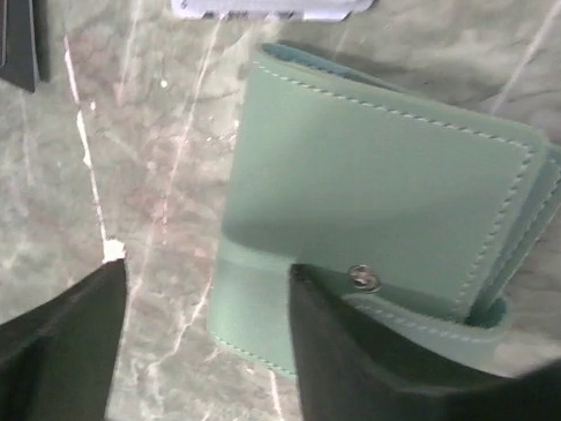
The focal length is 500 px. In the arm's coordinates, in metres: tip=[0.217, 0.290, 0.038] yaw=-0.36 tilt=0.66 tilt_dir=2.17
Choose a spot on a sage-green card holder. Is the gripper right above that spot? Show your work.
Sage-green card holder: at (401, 190)
Going straight down, the gripper lands at: (214, 266)
Gap right in the picture ~ 0.050 m
Gap up in the picture ~ 0.039 m
Picture right, in the arm's axes = (cos(yaw), sin(yaw)) = (cos(-0.36), sin(-0.36)) = (0.936, -0.352)
Picture up, in the arm's axes = (-sin(yaw), cos(yaw)) = (0.352, 0.936)
Move = gap right * picture right + gap up * picture up = 0.050 * (0.936, -0.352) + 0.039 * (0.352, 0.936) = (0.061, 0.019) m
New position = tip + move = (0.217, 0.290) + (0.061, 0.019) = (0.278, 0.309) m
Length of the move = sqrt(0.061**2 + 0.019**2) = 0.064 m
Lined up (within 0.02 m)? 0.064 >= 0.02, so no
